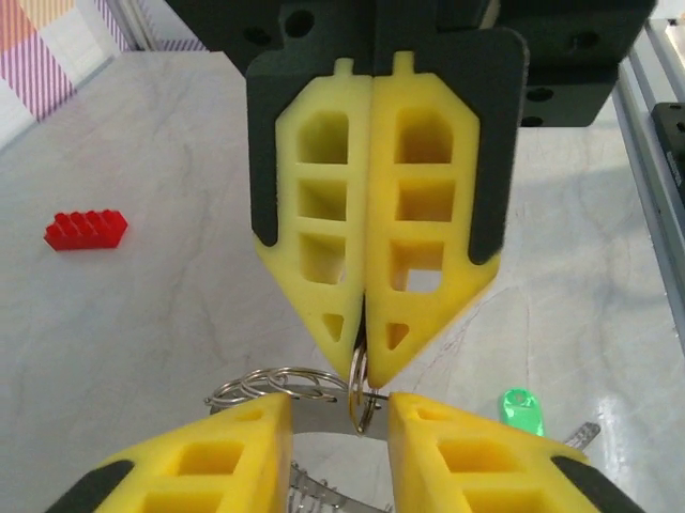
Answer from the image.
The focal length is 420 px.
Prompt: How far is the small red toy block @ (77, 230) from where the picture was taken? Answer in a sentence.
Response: The depth of the small red toy block @ (77, 230) is 387 mm.

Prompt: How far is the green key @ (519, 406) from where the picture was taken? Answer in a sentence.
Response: The depth of the green key @ (519, 406) is 250 mm.

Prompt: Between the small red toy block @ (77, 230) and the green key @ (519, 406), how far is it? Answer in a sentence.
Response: In the real scene, the green key @ (519, 406) and the small red toy block @ (77, 230) are separated by 393 mm, point to point.

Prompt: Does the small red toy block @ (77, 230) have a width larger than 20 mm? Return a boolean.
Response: True

